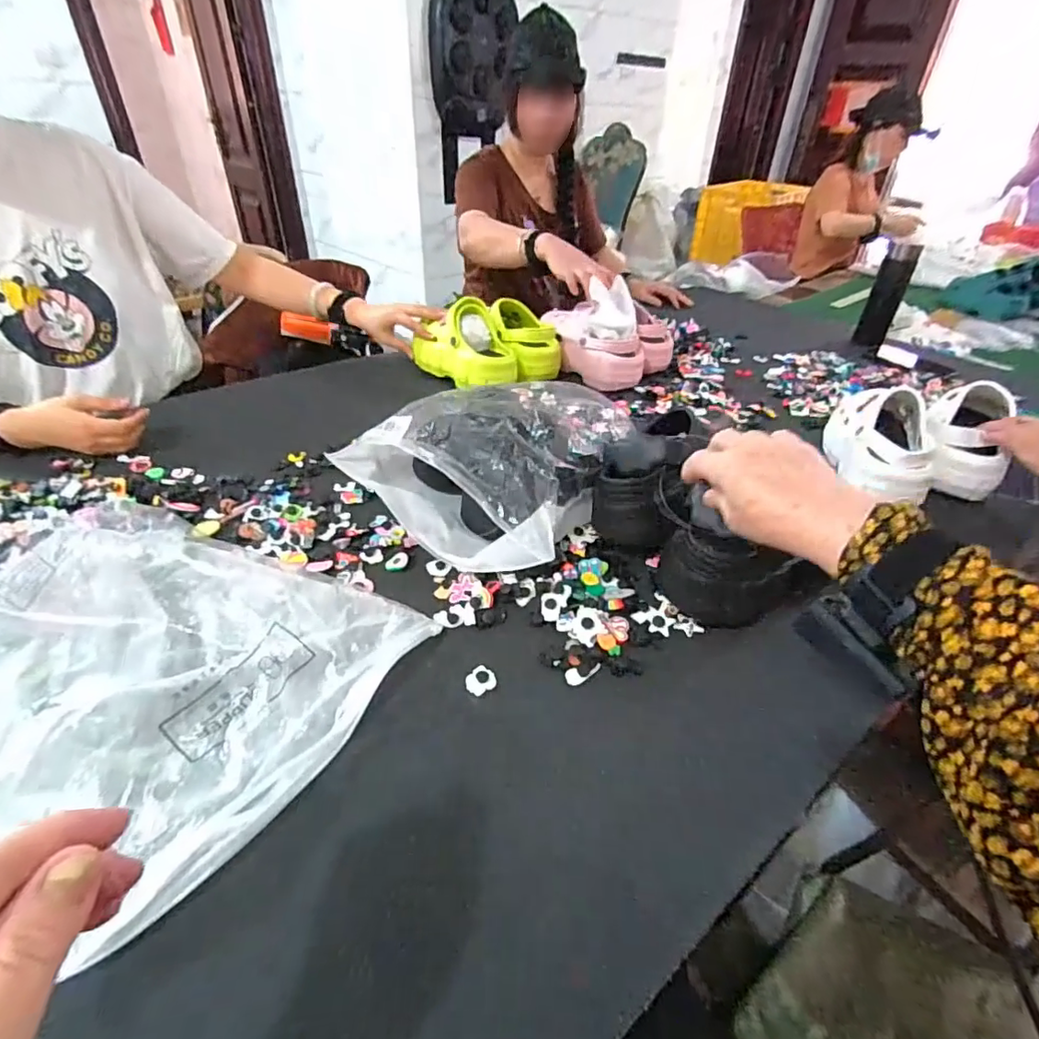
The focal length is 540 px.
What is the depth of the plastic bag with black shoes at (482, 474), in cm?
67.5
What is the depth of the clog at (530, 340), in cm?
102.4
